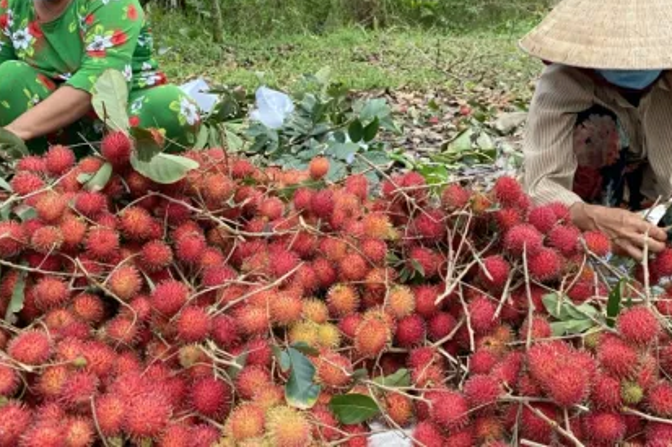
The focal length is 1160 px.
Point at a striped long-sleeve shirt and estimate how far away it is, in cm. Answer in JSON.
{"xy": [640, 125], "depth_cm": 233.5}
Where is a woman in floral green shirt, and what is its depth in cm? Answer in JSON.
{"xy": [59, 51], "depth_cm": 264.7}
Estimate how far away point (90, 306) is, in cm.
168.6
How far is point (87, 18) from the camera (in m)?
2.558
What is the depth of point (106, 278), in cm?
169.0
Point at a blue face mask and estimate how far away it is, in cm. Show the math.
Position in the image: (630, 77)
Edge pixels: (596, 72), (661, 75)
Span in pixels = √((661 - 596)² + (75 - 72)²) = 65 px
True span ≈ 12.4 cm
Depth = focal length · true span / span in pixels = 1160 · 12.4 / 65 = 221.3 cm
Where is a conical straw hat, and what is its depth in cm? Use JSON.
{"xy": [628, 21], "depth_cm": 211.5}
